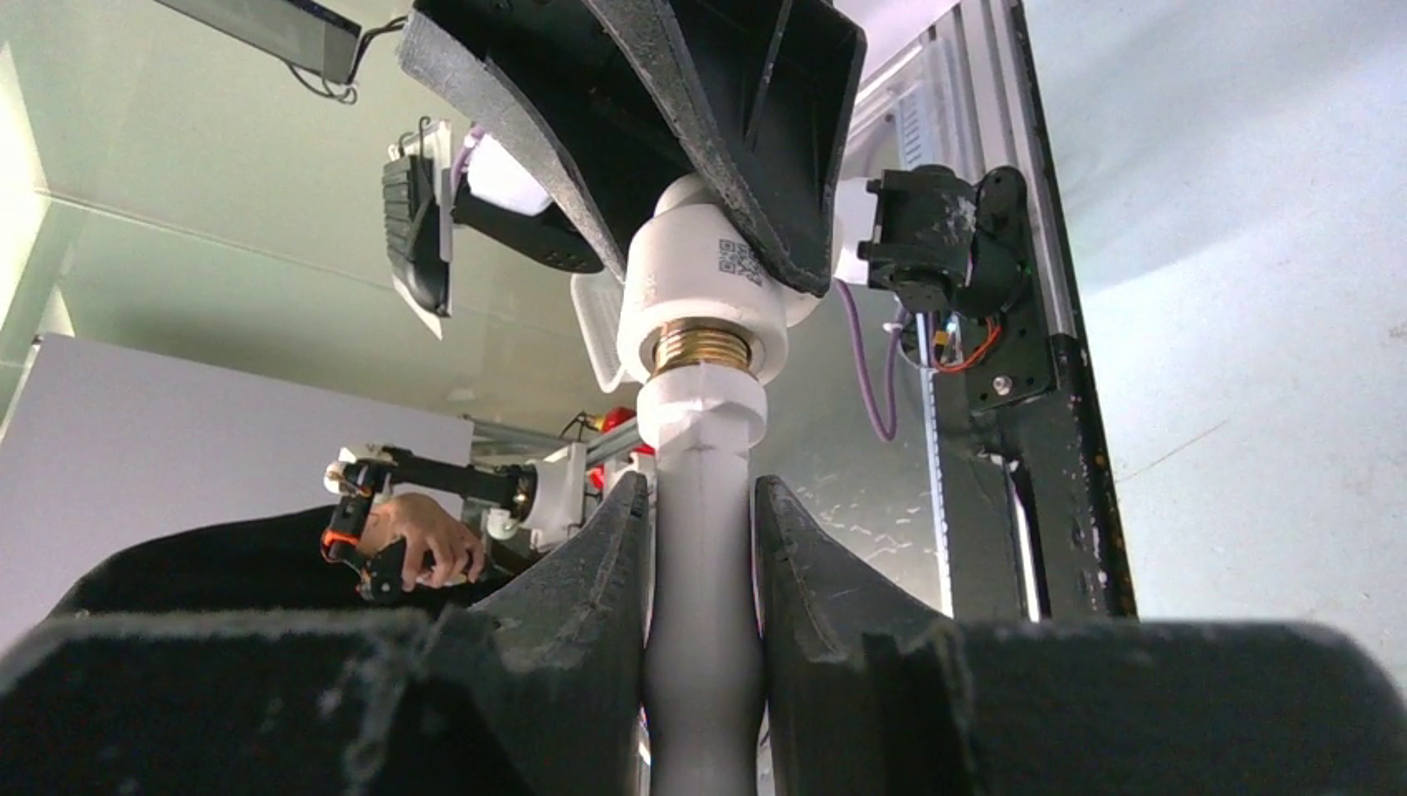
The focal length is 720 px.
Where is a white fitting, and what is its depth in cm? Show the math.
Position in the image: (696, 277)
Endpoints: (626, 279), (772, 279)
Size in pixels = 772 − 626 = 146 px
Actual size ≈ 3.2 cm
Depth = focal length × actual size / size in pixels = 720 × 3.2 / 146 = 15.8 cm
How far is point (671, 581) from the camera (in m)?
0.12
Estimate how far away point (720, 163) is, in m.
0.15
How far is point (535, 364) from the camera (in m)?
2.17
